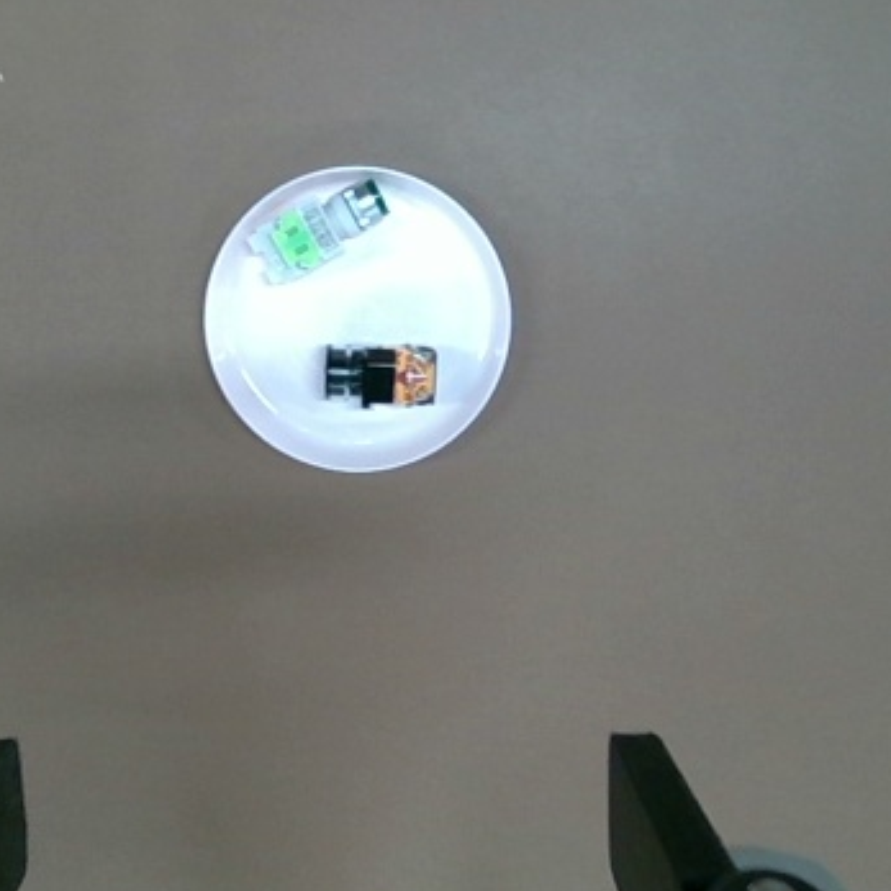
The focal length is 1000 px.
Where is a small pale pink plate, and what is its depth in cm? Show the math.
Location: (260, 394)
Endpoints: (204, 319), (512, 319)
Apparent span = 512 − 204 = 308 px
Physical span ≈ 18.6 cm
Depth = focal length × physical span / apparent span = 1000 × 18.6 / 308 = 60.4 cm
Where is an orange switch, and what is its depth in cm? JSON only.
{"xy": [386, 376], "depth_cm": 59.5}
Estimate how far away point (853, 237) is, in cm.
60.3
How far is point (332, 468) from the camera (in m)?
0.613
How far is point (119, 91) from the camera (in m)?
0.597
